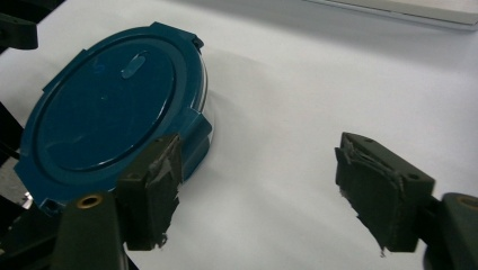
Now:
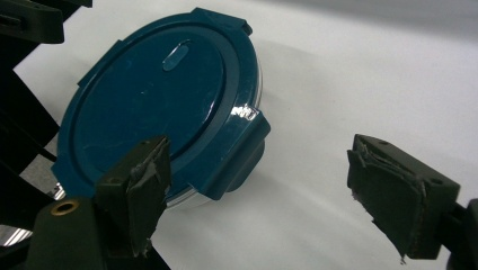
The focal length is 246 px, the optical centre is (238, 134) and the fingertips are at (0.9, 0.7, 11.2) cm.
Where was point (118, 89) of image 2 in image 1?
[81, 94]
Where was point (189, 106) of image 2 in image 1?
[143, 109]
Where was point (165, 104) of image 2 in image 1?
[122, 107]
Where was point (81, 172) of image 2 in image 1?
[43, 169]
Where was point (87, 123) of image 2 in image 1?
[49, 124]
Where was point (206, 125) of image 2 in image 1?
[156, 125]
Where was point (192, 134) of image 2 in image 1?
[144, 134]
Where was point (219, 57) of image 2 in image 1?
[171, 67]
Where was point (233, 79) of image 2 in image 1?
[182, 86]
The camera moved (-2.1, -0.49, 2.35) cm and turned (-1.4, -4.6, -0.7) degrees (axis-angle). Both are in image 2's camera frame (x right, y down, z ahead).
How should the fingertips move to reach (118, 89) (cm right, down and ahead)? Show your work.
Match in image 1: (81, 94)
Lens distortion: small, but the shift is too small to rely on once the turn is undone
Depth ≈ 16.9 cm
Right of the camera = (x - centre x) × depth / focal length = (118 - 238) × 16.9 / 246 = -8.2 cm
Down from the camera = (y - centre y) × depth / focal length = (89 - 134) × 16.9 / 246 = -3.1 cm
Offset = (right, down, depth) - fingertips = (-8.2, -3.1, 16.9) - (0.9, 0.7, 11.2) = (-9.1, -3.8, 5.7) cm
Is that point where the fingertips would close? no
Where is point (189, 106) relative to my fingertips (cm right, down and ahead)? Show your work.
Match in image 1: (143, 109)
Lens distortion: small
Without the rotation = (143, 109) rotated by (1.4, 4.6, 0.7) degrees = (165, 103)
Parallax in x = 165 - 189 = -24 px
Pixels from centre = 165 - 238 = -73 px
Depth = (focal length × move right - pixels from centre × move ahead) / parallax = (246 × (-2.1) - (-73) × 2.35) / (-24) = (-516.6 - (-171.55)) / (-24) = -345.05 / (-24) = 14.4 cm
Right of the camera = (x - centre x) × depth / focal length = (189 - 238) × 14.4 / 246 = -2.9 cm
Down from the camera = (y - centre y) × depth / focal length = (106 - 134) × 14.4 / 246 = -1.6 cm
Offset = (right, down, depth) - fingertips = (-2.9, -1.6, 14.4) - (0.9, 0.7, 11.2) = (-3.8, -2.3, 3.2) cm
Is that point where the fingertips would close? no
